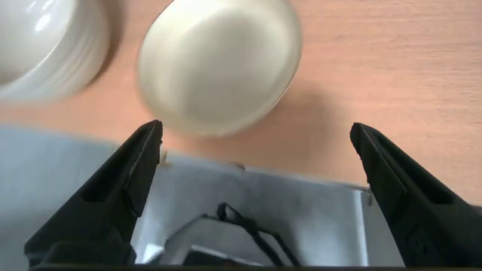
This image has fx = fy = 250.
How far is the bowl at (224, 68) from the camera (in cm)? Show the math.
True span ≈ 14.4 cm
Edges: (138, 68), (296, 68)
Span in the image = 296 - 138 = 158 px
Depth = focal length × true span / span in the image = 250 × 14.4 / 158 = 22.8 cm
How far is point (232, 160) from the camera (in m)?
0.211
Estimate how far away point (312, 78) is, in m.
0.220
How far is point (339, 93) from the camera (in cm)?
20.9
